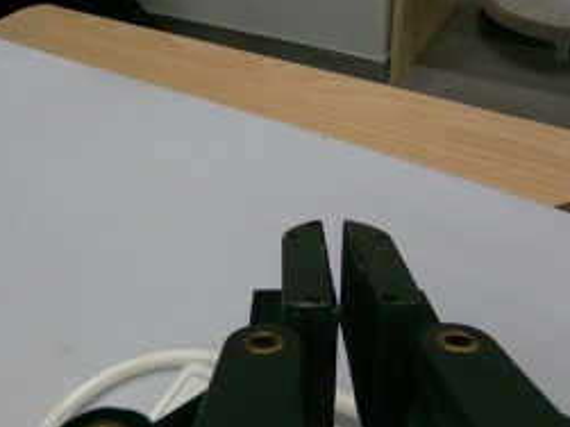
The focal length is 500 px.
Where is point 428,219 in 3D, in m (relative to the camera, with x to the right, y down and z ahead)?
(0.069, 0.003, 0.237)

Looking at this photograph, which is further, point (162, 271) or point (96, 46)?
point (96, 46)

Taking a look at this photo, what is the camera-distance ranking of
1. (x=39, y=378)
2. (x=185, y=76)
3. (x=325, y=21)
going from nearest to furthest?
(x=39, y=378) → (x=185, y=76) → (x=325, y=21)

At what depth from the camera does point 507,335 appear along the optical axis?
0.190 metres

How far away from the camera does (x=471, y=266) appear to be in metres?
0.215

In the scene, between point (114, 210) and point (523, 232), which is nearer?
point (523, 232)

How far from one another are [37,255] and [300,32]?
139.0cm

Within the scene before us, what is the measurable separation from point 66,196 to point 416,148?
0.207 metres

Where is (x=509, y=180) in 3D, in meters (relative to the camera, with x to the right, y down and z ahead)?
(0.129, -0.019, 0.282)

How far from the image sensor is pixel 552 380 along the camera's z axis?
6.93 inches

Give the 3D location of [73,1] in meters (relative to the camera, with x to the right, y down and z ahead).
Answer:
(-0.499, -0.502, 1.186)

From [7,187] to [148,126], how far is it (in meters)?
0.087

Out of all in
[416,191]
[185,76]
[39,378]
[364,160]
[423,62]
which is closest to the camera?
[39,378]

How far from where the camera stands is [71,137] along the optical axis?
1.015 ft

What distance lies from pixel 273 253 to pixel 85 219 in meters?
0.102

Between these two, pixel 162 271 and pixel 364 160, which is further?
pixel 364 160

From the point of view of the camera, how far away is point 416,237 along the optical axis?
0.753 ft

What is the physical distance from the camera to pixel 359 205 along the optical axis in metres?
0.247

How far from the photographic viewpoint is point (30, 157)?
11.70 inches

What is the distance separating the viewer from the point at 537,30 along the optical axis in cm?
151.3

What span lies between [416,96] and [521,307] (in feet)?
0.636

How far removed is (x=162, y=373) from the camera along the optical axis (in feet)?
0.614

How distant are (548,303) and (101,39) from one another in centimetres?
41.7
